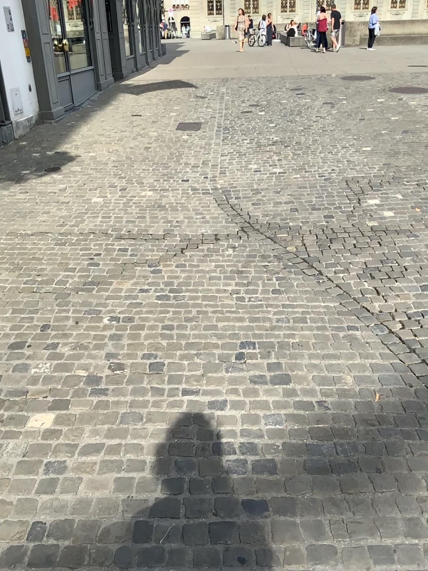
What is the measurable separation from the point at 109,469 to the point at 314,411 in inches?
36.0

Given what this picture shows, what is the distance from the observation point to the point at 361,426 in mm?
2284

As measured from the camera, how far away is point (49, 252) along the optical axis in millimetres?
3987

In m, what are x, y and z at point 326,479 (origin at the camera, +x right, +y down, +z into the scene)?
(0.42, 0.73, 2.01)

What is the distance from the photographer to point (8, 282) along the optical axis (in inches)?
139

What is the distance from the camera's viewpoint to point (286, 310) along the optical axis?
322 centimetres

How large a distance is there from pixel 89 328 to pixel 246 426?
116 cm

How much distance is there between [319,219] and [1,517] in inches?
135

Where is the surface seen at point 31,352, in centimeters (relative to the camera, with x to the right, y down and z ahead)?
(-95, 35, 278)

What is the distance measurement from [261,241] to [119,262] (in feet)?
3.63

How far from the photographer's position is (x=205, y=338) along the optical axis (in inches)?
116

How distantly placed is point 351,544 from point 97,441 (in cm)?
105

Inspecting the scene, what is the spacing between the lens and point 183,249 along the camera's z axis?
4056mm

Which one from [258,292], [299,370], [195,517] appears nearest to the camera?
[195,517]

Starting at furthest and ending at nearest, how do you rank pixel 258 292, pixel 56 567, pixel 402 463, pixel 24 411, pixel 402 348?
pixel 258 292, pixel 402 348, pixel 24 411, pixel 402 463, pixel 56 567

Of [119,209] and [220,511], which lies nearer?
[220,511]

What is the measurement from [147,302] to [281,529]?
1.77 meters

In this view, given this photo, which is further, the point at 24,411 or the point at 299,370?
the point at 299,370

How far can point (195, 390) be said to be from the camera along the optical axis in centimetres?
251

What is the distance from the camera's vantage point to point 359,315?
124 inches

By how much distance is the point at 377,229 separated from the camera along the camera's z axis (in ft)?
14.0

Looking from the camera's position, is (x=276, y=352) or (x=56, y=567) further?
(x=276, y=352)

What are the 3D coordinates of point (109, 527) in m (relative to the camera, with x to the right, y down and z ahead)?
(-0.35, 0.82, 1.81)
